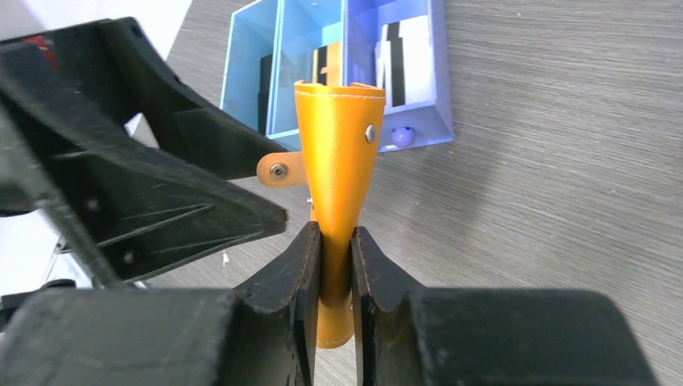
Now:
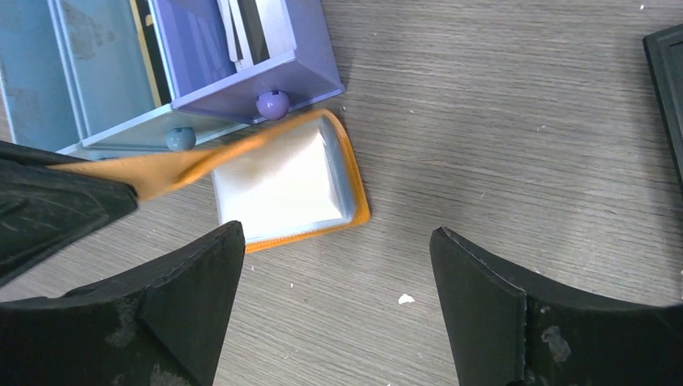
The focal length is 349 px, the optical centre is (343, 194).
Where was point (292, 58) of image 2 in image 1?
[432, 103]
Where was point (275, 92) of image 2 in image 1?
[407, 128]
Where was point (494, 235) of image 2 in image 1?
[558, 270]
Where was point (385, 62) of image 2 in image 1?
[490, 124]
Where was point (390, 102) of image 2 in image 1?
[488, 153]
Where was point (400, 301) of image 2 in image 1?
hidden
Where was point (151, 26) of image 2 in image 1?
[324, 74]
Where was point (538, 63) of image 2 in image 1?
[614, 143]
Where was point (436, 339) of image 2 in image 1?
hidden
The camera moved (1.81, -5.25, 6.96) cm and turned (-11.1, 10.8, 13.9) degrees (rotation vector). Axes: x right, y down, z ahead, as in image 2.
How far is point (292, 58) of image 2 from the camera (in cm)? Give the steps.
Same point in image 1: (432, 103)
Lens distortion: small
Corrected for the turn = (432, 103) rotated by (11.1, -10.8, -13.9) degrees = (335, 17)
Disparity in x = 335 - 292 = 43 px
Pixels from centre = 335 - 343 = -8 px
Depth = (focal length · move right - pixels from centre · move ahead) / disparity = (349 · 1.81 - (-8) · 6.96) / 43 = (631.69 - (-55.68)) / 43 = 687.37 / 43 = 16.0 cm
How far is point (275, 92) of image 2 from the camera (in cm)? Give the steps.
Same point in image 1: (407, 128)
Lens distortion: small
Corrected for the turn = (407, 128) rotated by (11.1, -10.8, -13.9) degrees = (316, 50)
Disparity in y = 50 - 92 = -42 px
Pixels from centre = 50 - 194 = -144 px
Depth = (focal length · move down - pixels from centre · move ahead) / disparity = (349 · (-5.25) - (-144) · 6.96) / (-42) = (-1832.25 - (-1002.24)) / (-42) = -830.01 / (-42) = 19.8 cm
